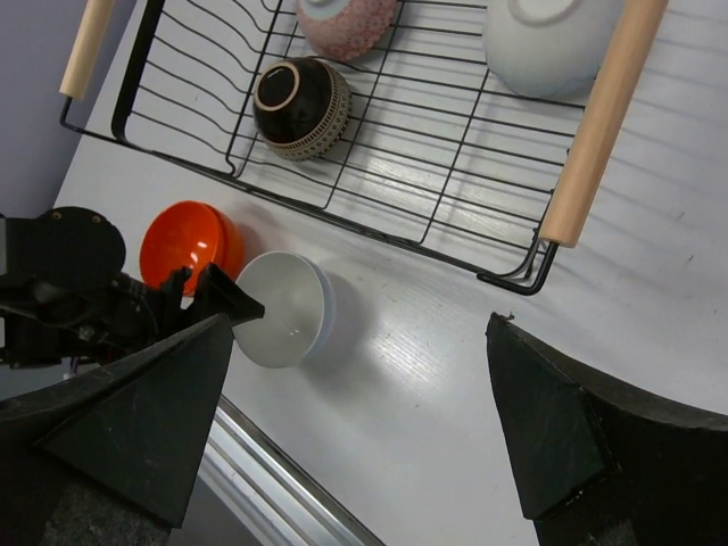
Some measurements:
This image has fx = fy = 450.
Which way in the frame, right or left, does the wooden rod handle at pixel (598,126) need to be nudged to align with the gripper? Format: JSON
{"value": "left"}
Without moving the gripper, would the metal rail at pixel (295,490) need to be moved left to get in line with it? Format: JSON
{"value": false}
Moving the wooden rod handle at pixel (598,126) toward the metal rail at pixel (295,490): up or down, as seen in the picture? Format: JSON
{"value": "down"}
The metal rail at pixel (295,490) doesn't move, so does the wooden rod handle at pixel (598,126) have to travel farther from the camera or closer to the camera to get to it? Format: JSON
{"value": "farther"}
